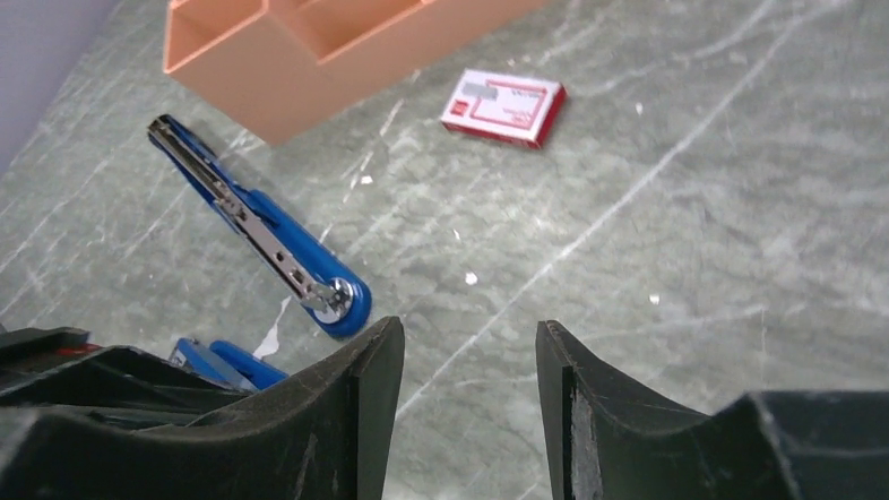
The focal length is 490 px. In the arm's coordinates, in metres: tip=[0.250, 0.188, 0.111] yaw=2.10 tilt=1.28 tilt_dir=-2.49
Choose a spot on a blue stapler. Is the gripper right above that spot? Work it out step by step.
Blue stapler: at (330, 293)
Going straight down, the gripper lands at: (557, 381)
Error right in the picture ≈ -0.125 m
Error up in the picture ≈ 0.055 m
Picture right, in the arm's axes = (cos(yaw), sin(yaw)) = (cos(2.10), sin(2.10)) = (-0.505, 0.863)
Picture up, in the arm's axes = (-sin(yaw), cos(yaw)) = (-0.863, -0.505)
Move = error right * picture right + error up * picture up = -0.125 * (-0.505, 0.863) + 0.055 * (-0.863, -0.505) = (0.016, -0.136) m
Target = tip + move = (0.250, 0.188) + (0.016, -0.136) = (0.266, 0.052) m
Length of the move = sqrt(0.016^2 + (-0.136)^2) = 0.137 m
Lined up (within 0.02 m)? 0.137 >= 0.02, so no
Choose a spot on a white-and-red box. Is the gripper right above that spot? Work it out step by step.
White-and-red box: at (505, 106)
Going straight down, the gripper lands at: (557, 381)
Error right in the picture ≈ -0.019 m
Error up in the picture ≈ 0.159 m
Picture right, in the arm's axes = (cos(yaw), sin(yaw)) = (cos(2.10), sin(2.10)) = (-0.505, 0.863)
Picture up, in the arm's axes = (-sin(yaw), cos(yaw)) = (-0.863, -0.505)
Move = error right * picture right + error up * picture up = -0.019 * (-0.505, 0.863) + 0.159 * (-0.863, -0.505) = (-0.128, -0.097) m
Target = tip + move = (0.250, 0.188) + (-0.128, -0.097) = (0.122, 0.091) m
Length of the move = sqrt((-0.128)^2 + (-0.097)^2) = 0.161 m
Lined up (within 0.02 m)? 0.161 >= 0.02, so no
